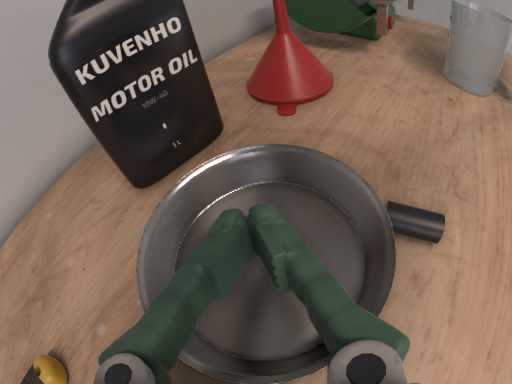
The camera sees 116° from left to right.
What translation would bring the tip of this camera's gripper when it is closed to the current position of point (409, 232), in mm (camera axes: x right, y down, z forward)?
(106, 8, 13)

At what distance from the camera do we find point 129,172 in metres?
0.211

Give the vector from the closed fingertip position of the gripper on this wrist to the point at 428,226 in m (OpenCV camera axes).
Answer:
(0.117, 0.003, 0.006)

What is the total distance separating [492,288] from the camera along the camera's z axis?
0.379 feet

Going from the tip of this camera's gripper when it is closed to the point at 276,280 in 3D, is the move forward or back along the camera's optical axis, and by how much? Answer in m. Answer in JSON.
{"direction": "back", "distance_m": 0.037}

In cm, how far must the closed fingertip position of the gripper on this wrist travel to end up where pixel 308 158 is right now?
6.8

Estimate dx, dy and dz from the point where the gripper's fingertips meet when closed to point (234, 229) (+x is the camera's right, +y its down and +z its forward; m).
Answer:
(-0.007, -0.002, -0.019)

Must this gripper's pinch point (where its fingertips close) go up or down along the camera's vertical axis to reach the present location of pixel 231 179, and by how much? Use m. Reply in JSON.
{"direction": "up", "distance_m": 0.029}

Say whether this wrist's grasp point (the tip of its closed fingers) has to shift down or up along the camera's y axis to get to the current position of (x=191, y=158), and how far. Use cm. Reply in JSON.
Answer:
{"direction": "up", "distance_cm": 5.3}

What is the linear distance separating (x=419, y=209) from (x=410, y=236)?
2.0 centimetres

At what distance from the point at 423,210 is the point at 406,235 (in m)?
0.021

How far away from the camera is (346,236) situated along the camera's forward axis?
0.514 feet

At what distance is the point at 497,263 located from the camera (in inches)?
4.89

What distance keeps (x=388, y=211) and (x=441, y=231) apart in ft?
0.136

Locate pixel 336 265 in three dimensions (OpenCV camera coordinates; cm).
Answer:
(5.0, 4.5, 14.6)

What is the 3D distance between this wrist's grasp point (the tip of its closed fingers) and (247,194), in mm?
61

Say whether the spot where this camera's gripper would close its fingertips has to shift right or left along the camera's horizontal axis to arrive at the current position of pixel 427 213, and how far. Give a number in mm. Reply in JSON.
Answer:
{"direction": "right", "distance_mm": 119}

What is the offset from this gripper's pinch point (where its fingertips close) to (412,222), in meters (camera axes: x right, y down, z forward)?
(0.106, 0.001, 0.011)

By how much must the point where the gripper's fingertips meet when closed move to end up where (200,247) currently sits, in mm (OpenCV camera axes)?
(-22, 5, -25)

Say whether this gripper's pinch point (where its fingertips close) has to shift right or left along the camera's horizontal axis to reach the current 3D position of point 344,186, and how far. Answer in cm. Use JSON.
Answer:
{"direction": "right", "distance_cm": 6.1}
